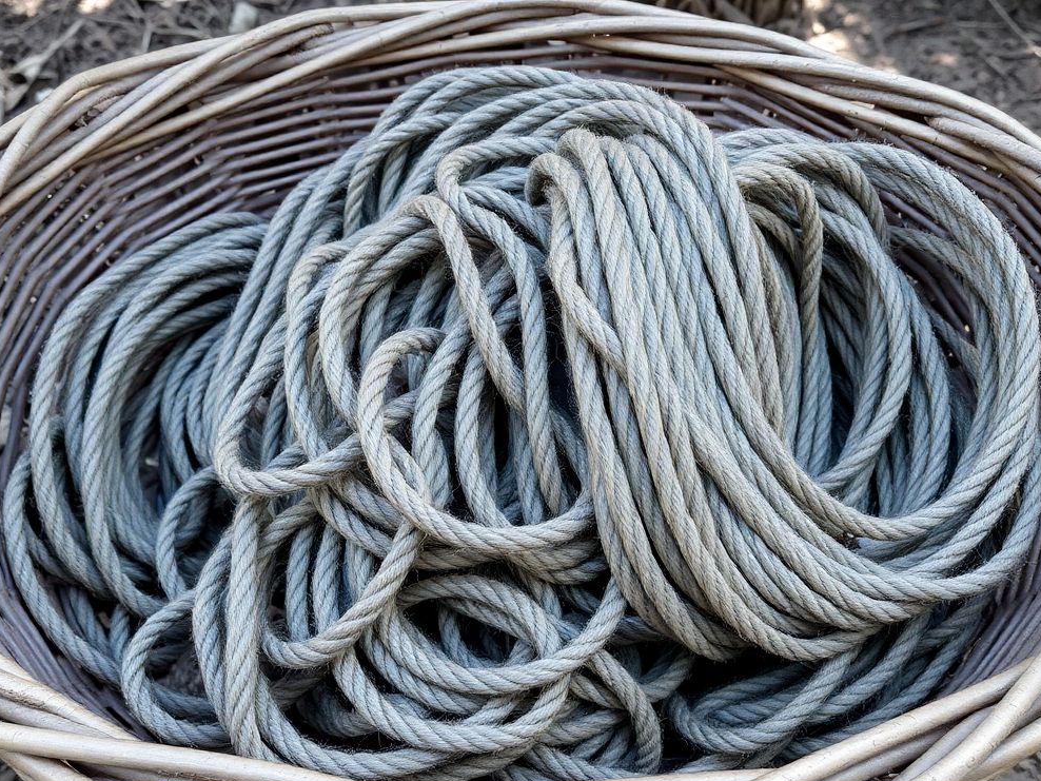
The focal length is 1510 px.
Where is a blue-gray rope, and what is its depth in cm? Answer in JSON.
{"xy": [536, 450], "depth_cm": 63.9}
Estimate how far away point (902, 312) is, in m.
0.681
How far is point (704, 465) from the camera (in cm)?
61.6
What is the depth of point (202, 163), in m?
0.780
